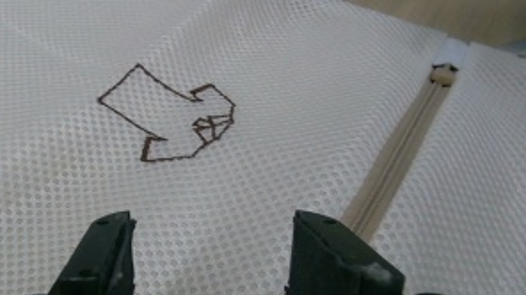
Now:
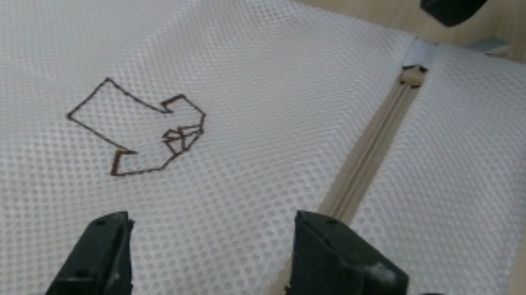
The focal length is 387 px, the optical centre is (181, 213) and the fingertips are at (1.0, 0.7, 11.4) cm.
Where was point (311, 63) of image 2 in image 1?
[342, 57]
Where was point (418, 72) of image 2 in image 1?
[449, 71]
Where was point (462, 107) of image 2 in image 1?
[494, 108]
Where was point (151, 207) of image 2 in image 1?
[182, 194]
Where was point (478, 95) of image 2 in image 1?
[510, 96]
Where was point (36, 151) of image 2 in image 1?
[67, 134]
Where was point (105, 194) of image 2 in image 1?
[135, 179]
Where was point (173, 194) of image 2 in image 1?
[203, 182]
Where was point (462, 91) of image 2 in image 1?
[494, 92]
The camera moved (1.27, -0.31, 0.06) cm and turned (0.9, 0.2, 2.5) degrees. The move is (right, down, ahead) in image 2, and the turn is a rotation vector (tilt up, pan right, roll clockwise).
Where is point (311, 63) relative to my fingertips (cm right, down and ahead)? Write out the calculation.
Match in image 1: (342, 57)
Lens distortion: small
Without the rotation = (342, 57) rotated by (-0.9, -0.2, -2.5) degrees = (333, 57)
Parallax in x = 333 - 311 = 22 px
Pixels from centre = 333 - 181 = 152 px
Depth = (focal length * move right - pixels from centre * move ahead) / parallax = (387 * 1.27 - 152 * 0.06) / 22 = (491.49 - 9.12) / 22 = 482.37 / 22 = 21.9 cm
Right of the camera = (x - centre x) * depth / focal length = (311 - 181) * 21.9 / 387 = 7.4 cm
Down from the camera = (y - centre y) * depth / focal length = (63 - 213) * 21.9 / 387 = -8.5 cm
Offset = (right, down, depth) - fingertips = (7.4, -8.5, 21.9) - (1.0, 0.7, 11.4) = (6.4, -9.2, 10.5) cm
Would closing now pinch that exact spot? no
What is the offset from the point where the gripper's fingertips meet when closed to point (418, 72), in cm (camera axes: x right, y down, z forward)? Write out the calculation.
Match in image 1: (449, 71)
Lens distortion: small
Without the rotation = (449, 71) rotated by (-0.9, -0.2, -2.5) degrees = (439, 67)
Parallax in x = 439 - 418 = 21 px
Pixels from centre = 439 - 181 = 258 px
Depth = (focal length * move right - pixels from centre * move ahead) / parallax = (387 * 1.27 - 258 * 0.06) / 21 = (491.49 - 15.48) / 21 = 476.01 / 21 = 22.7 cm
Right of the camera ≈ 14.1 cm
Down from the camera ≈ -8.4 cm
Offset = (right, down, depth) - fingertips = (14.1, -8.4, 22.7) - (1.0, 0.7, 11.4) = (13.1, -9.1, 11.3) cm
Would closing now pinch that exact spot? no
